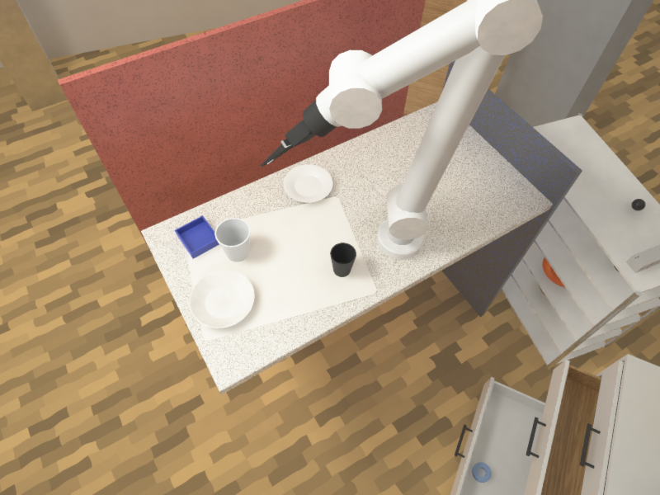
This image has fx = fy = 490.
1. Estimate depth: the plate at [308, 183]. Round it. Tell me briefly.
The camera is 1.5 m from the plate at [308, 183].
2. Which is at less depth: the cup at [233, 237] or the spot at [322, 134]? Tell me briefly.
The nearer one is the spot at [322, 134].
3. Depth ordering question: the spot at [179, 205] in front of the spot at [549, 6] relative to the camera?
Yes
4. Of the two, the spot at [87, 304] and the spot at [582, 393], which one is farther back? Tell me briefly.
The spot at [87, 304] is the more distant one.
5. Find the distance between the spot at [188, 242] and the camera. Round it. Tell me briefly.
It's 1.4 m away.
